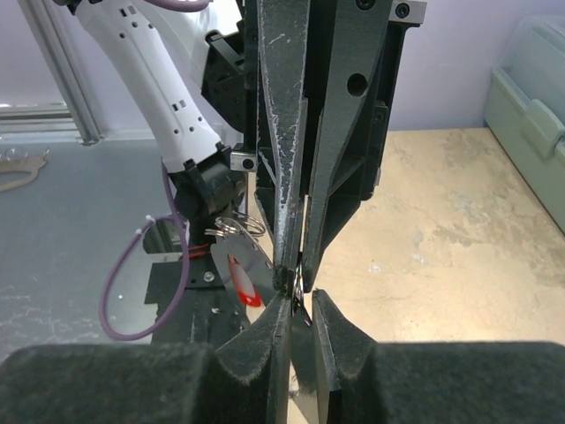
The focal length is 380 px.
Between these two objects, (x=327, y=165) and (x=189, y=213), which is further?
(x=189, y=213)

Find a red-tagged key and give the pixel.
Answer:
(244, 269)

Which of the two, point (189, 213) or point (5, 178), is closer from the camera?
point (189, 213)

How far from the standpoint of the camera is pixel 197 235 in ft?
1.80

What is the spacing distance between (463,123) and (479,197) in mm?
247

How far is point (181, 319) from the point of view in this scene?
0.49 meters

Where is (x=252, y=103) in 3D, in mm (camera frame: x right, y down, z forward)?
(-15, -53, 190)

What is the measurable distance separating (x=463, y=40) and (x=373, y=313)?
530mm

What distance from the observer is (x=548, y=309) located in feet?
1.57

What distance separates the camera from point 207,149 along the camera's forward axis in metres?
0.47

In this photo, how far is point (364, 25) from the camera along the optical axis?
14.8 cm

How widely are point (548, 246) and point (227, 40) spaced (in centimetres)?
54.1

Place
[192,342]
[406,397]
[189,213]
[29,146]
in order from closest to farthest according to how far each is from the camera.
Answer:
[406,397]
[192,342]
[189,213]
[29,146]

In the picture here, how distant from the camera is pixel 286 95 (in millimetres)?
149

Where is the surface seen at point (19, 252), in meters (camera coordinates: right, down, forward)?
(-0.378, 0.058, 0.572)

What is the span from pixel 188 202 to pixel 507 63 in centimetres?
63.9

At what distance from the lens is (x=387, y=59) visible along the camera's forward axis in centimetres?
17.7

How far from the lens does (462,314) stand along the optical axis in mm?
478
